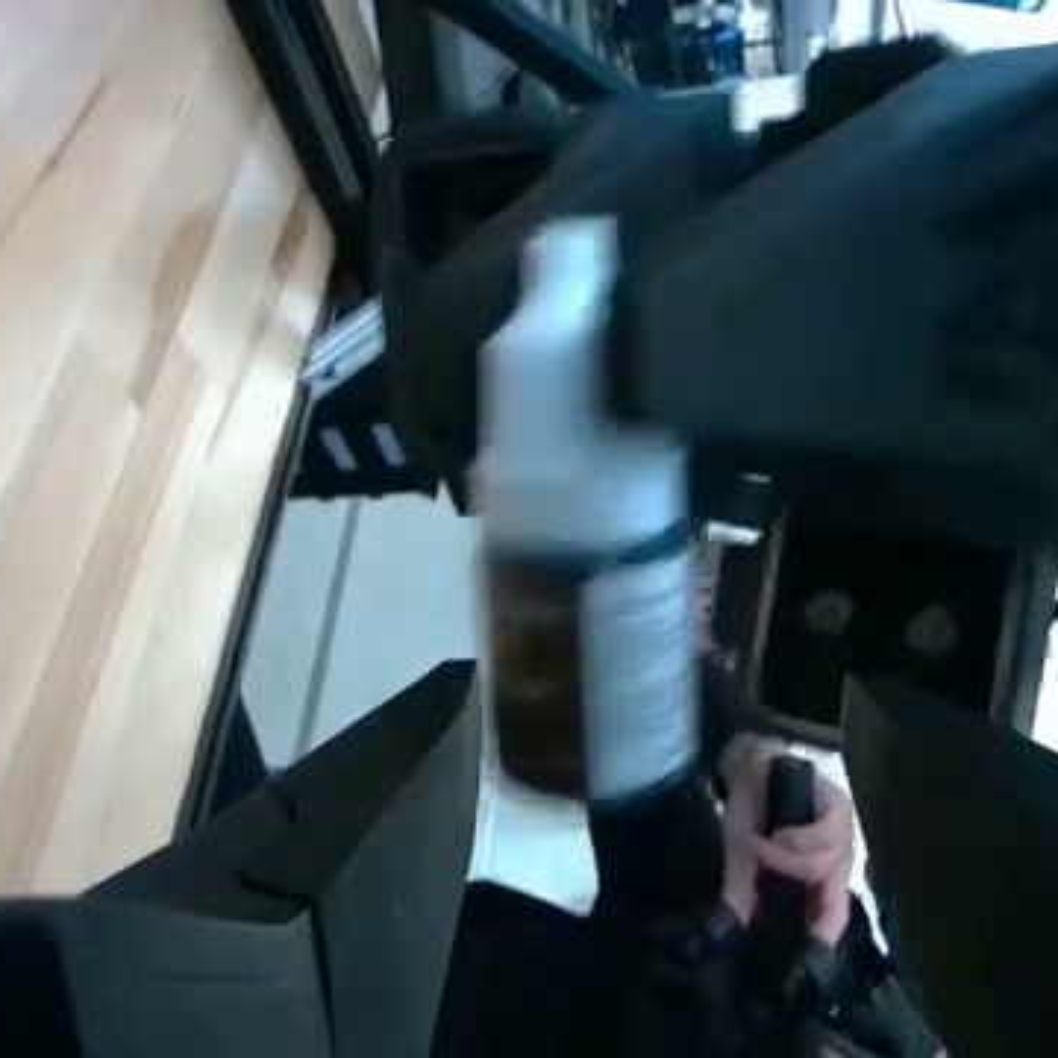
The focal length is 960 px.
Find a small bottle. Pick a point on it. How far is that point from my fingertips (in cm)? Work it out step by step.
Where the fingertips would meet: at (666, 705), depth ~ 11.0 cm
Small bottle: at (580, 486), depth ~ 7.5 cm
Ahead = object depth - fingertip depth = 7.5 - 11.0 = -3.5 cm
Right of the fingertips ~ -1.0 cm
Down from the fingertips ~ -2.3 cm
Total distance = sqrt(ahead**2 + right**2 + down**2) = sqrt((-3.5)**2 + (-1.0)**2 + (-2.3)**2) = 4.3 cm
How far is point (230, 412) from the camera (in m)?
0.44
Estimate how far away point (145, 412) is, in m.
0.37
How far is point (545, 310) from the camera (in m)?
0.07
